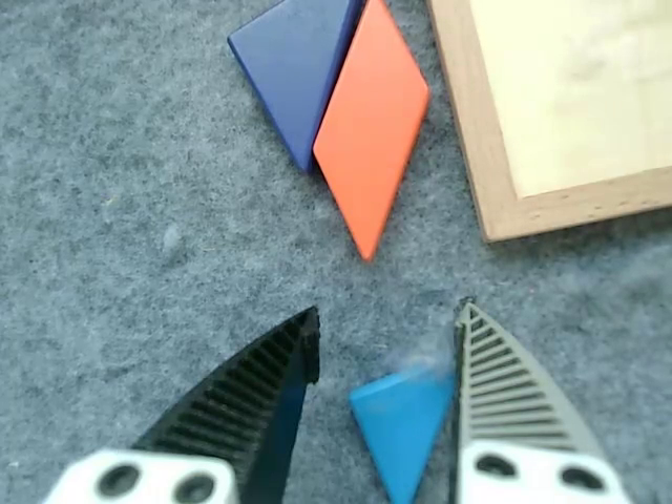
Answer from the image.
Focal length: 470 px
Query: Depth to the spot at (141, 97), please. Roughly is fine.
Result: ~0.15m
Query: The spot at (12, 149) and the blue triangle located at (404, 415): which is further from the camera?
Result: the spot at (12, 149)
Query: distance from the spot at (438, 196) to the blue triangle located at (404, 415)? Roughly is fine.
Result: ~0.06m
Query: Tell me the distance from the camera to the spot at (438, 196). Roughly is fine.
Result: ~0.13m
Query: I want the one farther from the camera, the spot at (622, 395) or the spot at (21, 255).
Result: the spot at (21, 255)
Query: What's the depth to the spot at (623, 341)? Roughly is fine.
Result: ~0.12m
Query: The spot at (298, 19) — depth? Roughly is fine.
Result: ~0.13m
